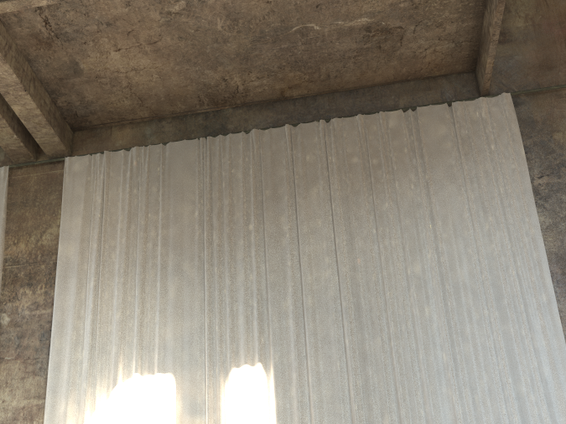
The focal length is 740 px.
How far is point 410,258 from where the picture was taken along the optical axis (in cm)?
1135

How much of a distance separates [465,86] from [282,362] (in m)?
5.71

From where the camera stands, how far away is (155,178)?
12753mm

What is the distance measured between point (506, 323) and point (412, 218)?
2.16 m

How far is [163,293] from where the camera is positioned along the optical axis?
38.2 feet

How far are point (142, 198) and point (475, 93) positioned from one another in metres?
5.82

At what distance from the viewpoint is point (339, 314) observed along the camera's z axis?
1111cm

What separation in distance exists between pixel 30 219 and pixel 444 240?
709cm

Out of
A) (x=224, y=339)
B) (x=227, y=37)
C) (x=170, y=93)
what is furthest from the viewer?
(x=170, y=93)

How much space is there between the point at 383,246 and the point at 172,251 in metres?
3.39

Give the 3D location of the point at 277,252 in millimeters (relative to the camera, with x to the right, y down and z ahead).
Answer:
(-94, 647, 11740)

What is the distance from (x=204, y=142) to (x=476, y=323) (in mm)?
5494

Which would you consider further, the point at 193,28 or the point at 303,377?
the point at 193,28

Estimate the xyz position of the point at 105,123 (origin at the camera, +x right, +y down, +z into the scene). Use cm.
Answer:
(-325, -161, 1360)

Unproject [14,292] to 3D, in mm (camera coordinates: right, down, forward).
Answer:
(-4570, 1356, 12211)

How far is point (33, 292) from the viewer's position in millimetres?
12166

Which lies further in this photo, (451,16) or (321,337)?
(451,16)

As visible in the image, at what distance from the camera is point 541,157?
12.1 m

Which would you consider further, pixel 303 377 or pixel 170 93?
pixel 170 93

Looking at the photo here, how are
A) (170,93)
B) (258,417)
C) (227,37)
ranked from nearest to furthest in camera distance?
(258,417)
(227,37)
(170,93)

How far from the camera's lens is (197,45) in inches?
477

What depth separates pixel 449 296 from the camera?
36.1 ft

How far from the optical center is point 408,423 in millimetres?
10125
